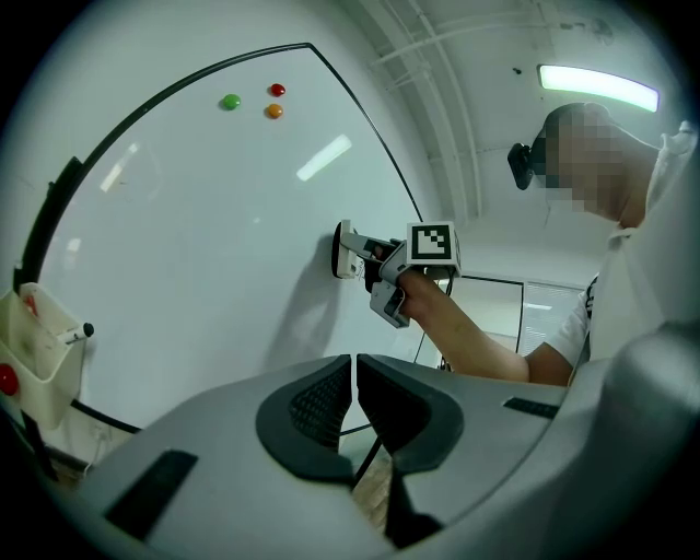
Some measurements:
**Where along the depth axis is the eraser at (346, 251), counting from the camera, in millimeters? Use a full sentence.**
From the lens, the eraser at (346, 251) is about 297 mm away.

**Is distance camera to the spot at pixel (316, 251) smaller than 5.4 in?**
No.

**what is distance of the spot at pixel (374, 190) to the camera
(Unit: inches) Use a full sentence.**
Seen from the camera, the spot at pixel (374, 190) lies at a depth of 17.1 in.

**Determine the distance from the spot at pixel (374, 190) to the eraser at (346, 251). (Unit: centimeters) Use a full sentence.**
The spot at pixel (374, 190) and the eraser at (346, 251) sit about 25.0 cm from each other.

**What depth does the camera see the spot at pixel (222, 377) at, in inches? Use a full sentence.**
Along the camera's viewing axis, the spot at pixel (222, 377) is 7.8 in out.

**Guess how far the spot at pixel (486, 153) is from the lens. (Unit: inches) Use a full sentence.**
The spot at pixel (486, 153) is at a depth of 56.3 in.

